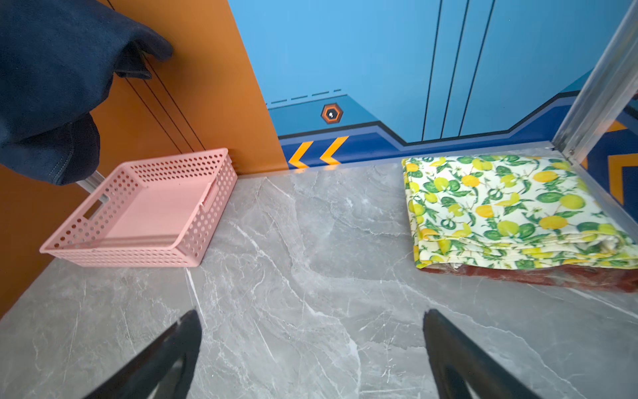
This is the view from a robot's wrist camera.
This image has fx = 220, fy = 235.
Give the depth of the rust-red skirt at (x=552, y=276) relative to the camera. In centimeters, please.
28.0 centimeters.
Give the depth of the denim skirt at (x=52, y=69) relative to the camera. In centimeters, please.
26.3 centimeters.
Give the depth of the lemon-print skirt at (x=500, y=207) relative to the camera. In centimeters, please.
30.5 centimeters.
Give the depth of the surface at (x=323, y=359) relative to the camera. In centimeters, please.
29.4 centimeters.
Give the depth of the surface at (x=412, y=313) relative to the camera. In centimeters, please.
30.4 centimeters.
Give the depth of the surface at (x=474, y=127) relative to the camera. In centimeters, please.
46.3 centimeters.
